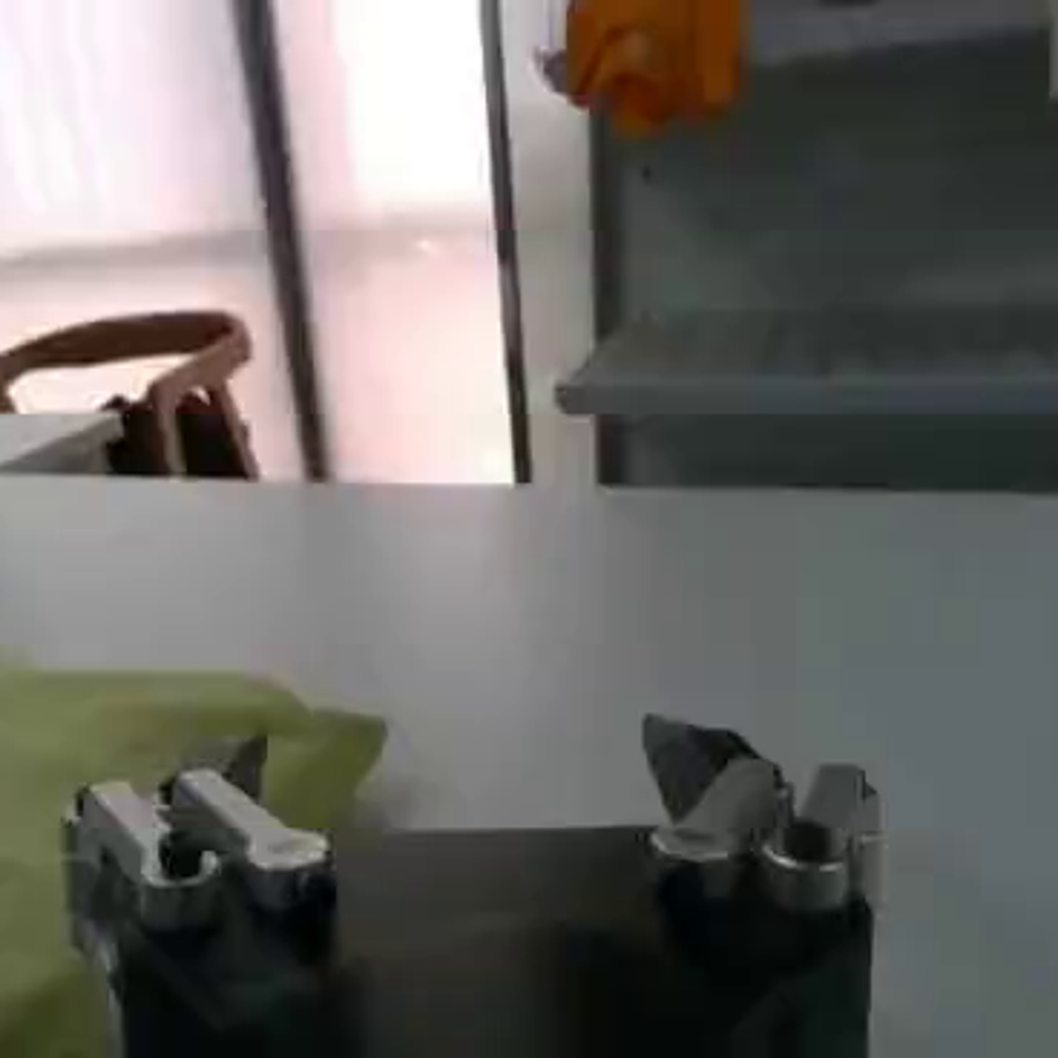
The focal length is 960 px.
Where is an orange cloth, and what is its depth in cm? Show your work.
Position in the image: (654, 50)
Opposite edges: (567, 67), (740, 67)
Size in pixels = 740 - 567 = 173 px
Actual size ≈ 17.7 cm
Distance from the camera = focal length * actual size / size in pixels = 960 * 17.7 / 173 = 98.2 cm
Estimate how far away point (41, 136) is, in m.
2.016
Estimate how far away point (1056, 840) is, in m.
0.278
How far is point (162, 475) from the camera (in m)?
1.601
